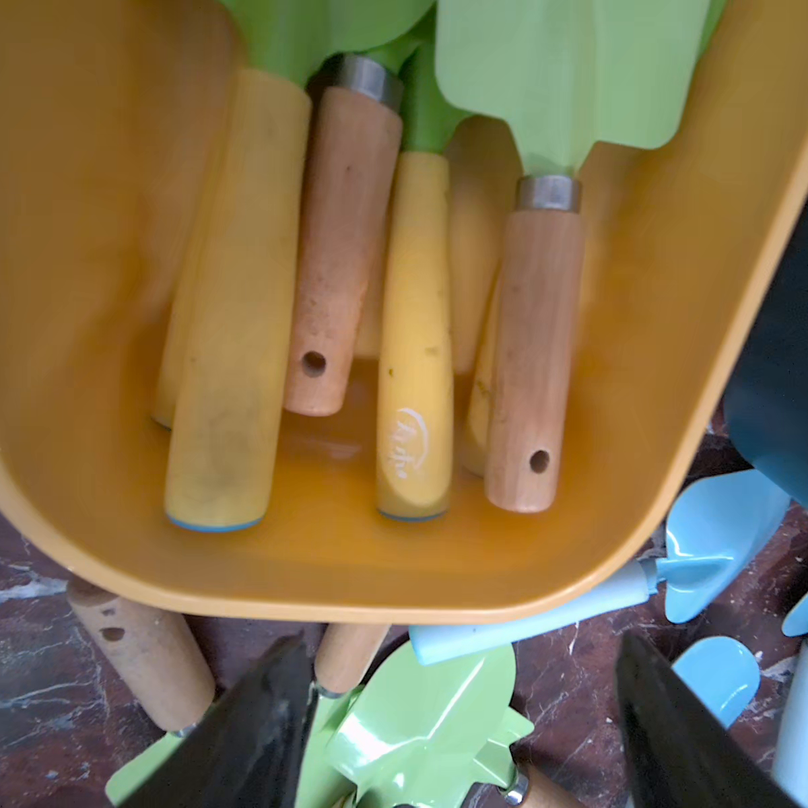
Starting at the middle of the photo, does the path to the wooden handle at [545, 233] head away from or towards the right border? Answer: towards
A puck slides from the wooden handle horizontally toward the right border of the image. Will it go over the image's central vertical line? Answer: no
